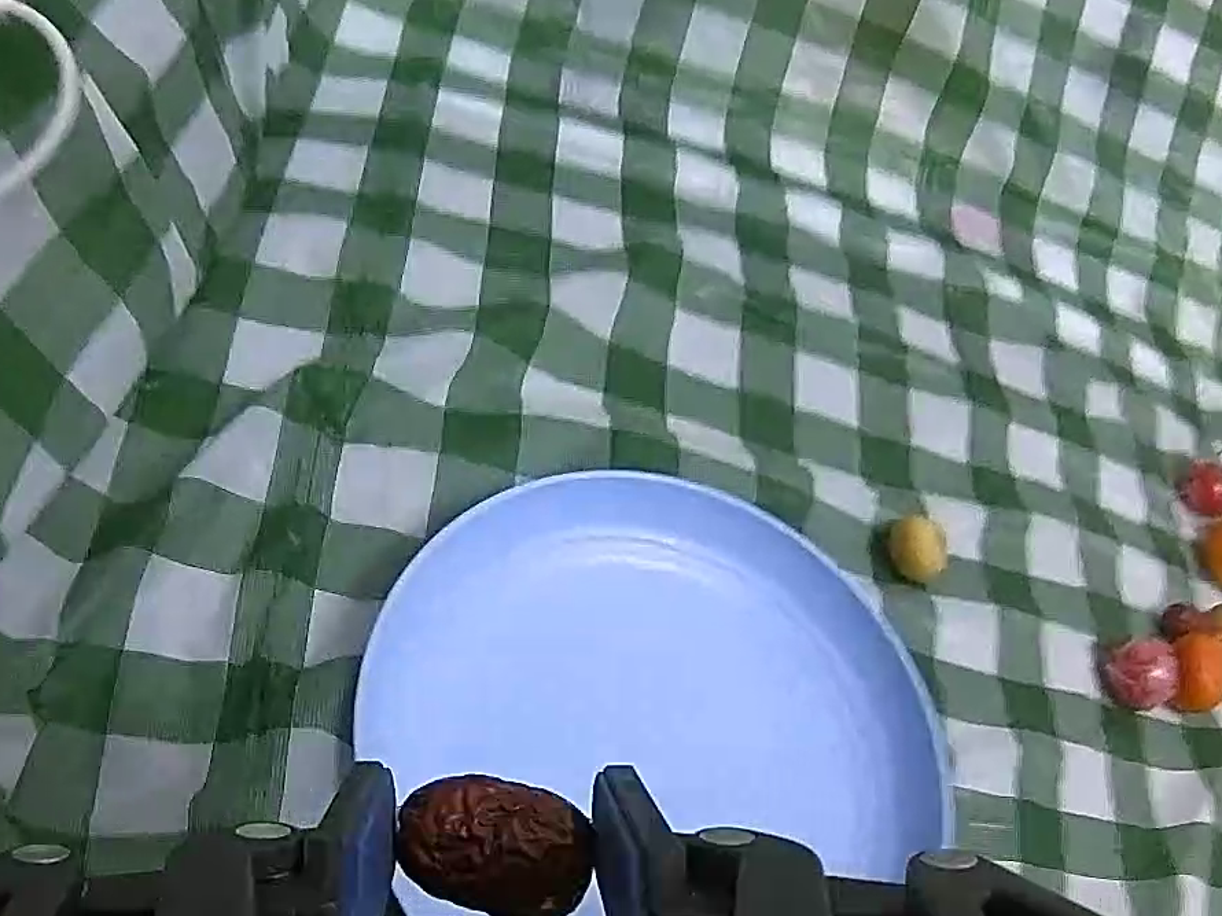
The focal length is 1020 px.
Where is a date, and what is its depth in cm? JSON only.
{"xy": [493, 848], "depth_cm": 13.3}
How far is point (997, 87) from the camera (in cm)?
51.2
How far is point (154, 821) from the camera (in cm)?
25.8
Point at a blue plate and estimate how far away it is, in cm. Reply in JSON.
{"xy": [655, 628], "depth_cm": 33.8}
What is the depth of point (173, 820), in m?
0.258
